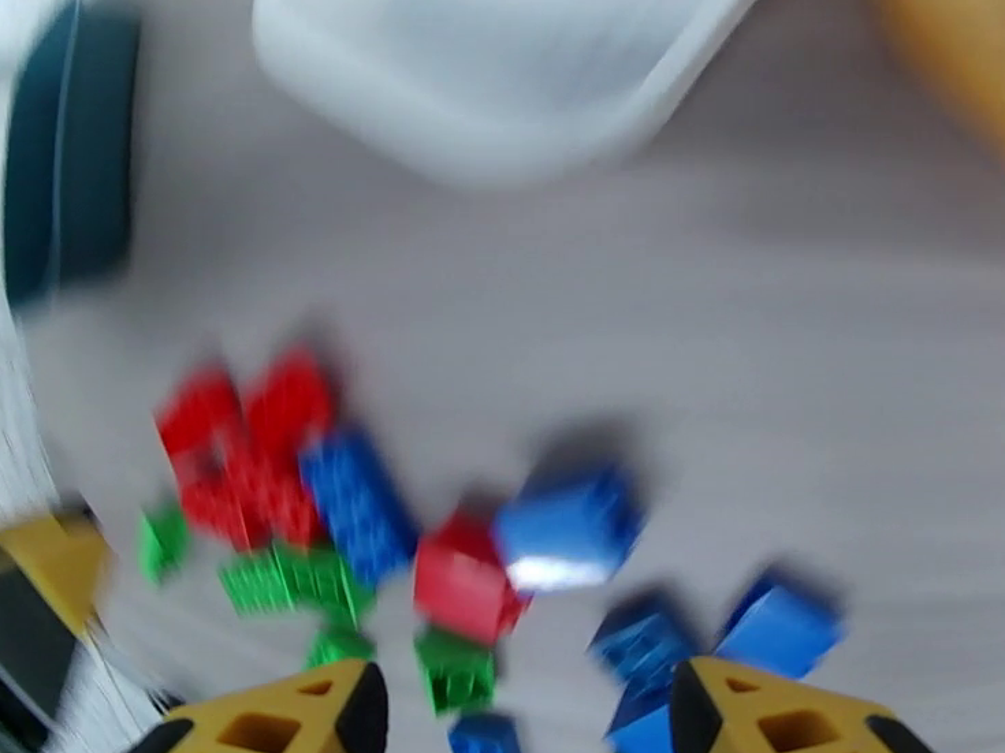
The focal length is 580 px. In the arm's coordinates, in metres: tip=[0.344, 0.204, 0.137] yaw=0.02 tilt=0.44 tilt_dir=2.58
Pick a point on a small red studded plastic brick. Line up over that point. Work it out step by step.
Small red studded plastic brick: pixel (464, 593)
Going straight down, the gripper lands at: (673, 463)
Offset right in the image ~ -0.071 m
Offset up in the image ~ -0.052 m
Image right, in the arm's axes = (cos(yaw), sin(yaw)) = (cos(0.02), sin(0.02)) = (1.000, 0.020)
Image up, in the arm's axes = (-sin(yaw), cos(yaw)) = (-0.020, 1.000)
Move = offset right * image right + offset up * image up = -0.071 * (1.000, 0.020) + (-0.052) * (-0.020, 1.000) = (-0.070, -0.053) m
New position = tip + move = (0.344, 0.204) + (-0.070, -0.053) = (0.274, 0.151) m
Length of the move = sqrt((-0.070)**2 + (-0.053)**2) = 0.088 m
Lined up already (within 0.02 m)? 0.088 >= 0.02, so no
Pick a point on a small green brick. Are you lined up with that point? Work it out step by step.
Small green brick: pixel (456, 666)
Going straight down, the gripper lands at: (673, 463)
Offset right in the image ~ -0.086 m
Offset up in the image ~ -0.101 m
Image right, in the arm's axes = (cos(yaw), sin(yaw)) = (cos(0.02), sin(0.02)) = (1.000, 0.020)
Image up, in the arm's axes = (-sin(yaw), cos(yaw)) = (-0.020, 1.000)
Move = offset right * image right + offset up * image up = -0.086 * (1.000, 0.020) + (-0.101) * (-0.020, 1.000) = (-0.084, -0.103) m
New position = tip + move = (0.344, 0.204) + (-0.084, -0.103) = (0.260, 0.101) m
Length of the move = sqrt((-0.084)**2 + (-0.103)**2) = 0.133 m
Lined up (within 0.02 m)? 0.133 >= 0.02, so no
